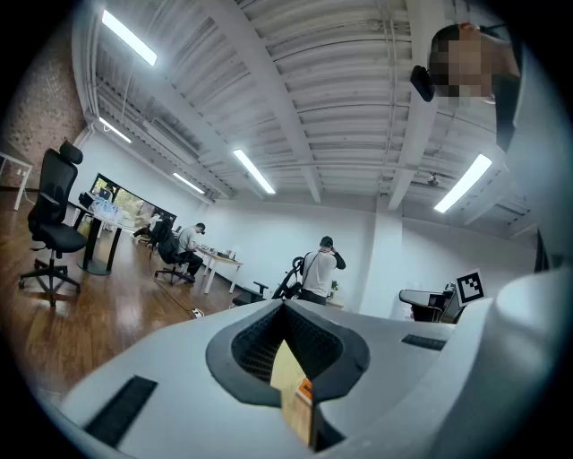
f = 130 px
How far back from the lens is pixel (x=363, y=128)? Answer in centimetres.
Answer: 137.8 cm
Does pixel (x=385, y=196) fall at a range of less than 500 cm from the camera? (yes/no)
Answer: yes
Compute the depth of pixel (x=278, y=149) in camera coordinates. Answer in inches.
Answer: 88.5 in
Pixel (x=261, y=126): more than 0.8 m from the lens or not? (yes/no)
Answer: yes
